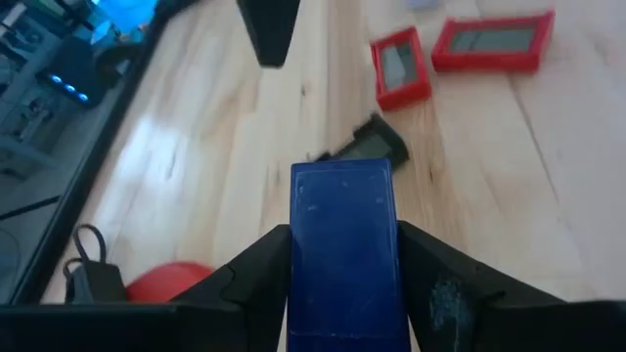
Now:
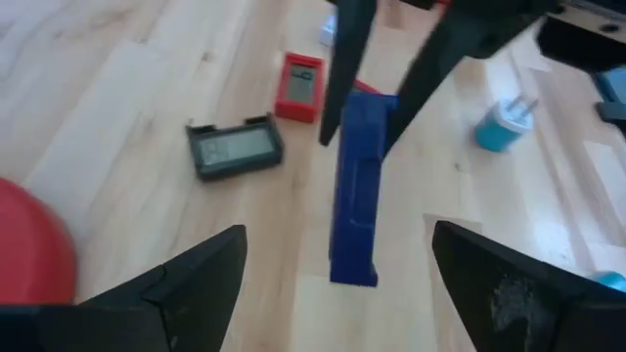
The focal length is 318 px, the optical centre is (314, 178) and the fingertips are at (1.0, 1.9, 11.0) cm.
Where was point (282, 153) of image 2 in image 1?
[406, 147]
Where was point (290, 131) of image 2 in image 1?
[405, 120]
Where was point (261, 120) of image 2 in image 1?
[369, 127]
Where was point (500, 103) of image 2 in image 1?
out of view
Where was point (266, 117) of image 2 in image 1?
[372, 121]
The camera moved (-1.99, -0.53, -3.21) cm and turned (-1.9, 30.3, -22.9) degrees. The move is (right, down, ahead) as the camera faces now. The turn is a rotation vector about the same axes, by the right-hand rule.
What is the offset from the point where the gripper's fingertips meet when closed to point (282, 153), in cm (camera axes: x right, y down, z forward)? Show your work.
Match in image 1: (406, 147)
Lens distortion: small
Without the rotation = (406, 147) rotated by (1.9, -30.3, 22.9) degrees = (245, 141)
Disparity in x = 245 - 282 = -37 px
Pixels from centre = 245 - 314 = -69 px
Depth = (focal length * move right - pixels from centre * move ahead) / disparity = (318 * (-1.99) - (-69) * (-3.21)) / (-37) = (-632.82 - 221.49) / (-37) = -854.31 / (-37) = 23.1 cm
Right of the camera = (x - centre x) * depth / focal length = (282 - 314) * 23.1 / 318 = -2.3 cm
Down from the camera = (y - centre y) * depth / focal length = (153 - 178) * 23.1 / 318 = -1.8 cm
From the fingertips = (right, down, depth) - fingertips = (-2.3, -1.8, 23.1) - (1.0, 1.9, 11.0) = (-3.3, -3.7, 12.1) cm
Between the fingers? no
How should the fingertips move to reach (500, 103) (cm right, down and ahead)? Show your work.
Match in image 1: out of view, so can't triangulate
Estimated depth: about 26.1 cm
Right of the camera: about 15.4 cm
Down from the camera: about -6.3 cm
From the fingertips = (right, down, depth) - fingertips = (15.4, -6.3, 26.1) - (1.0, 1.9, 11.0) = (14.4, -8.2, 15.1) cm
Between the fingers? no
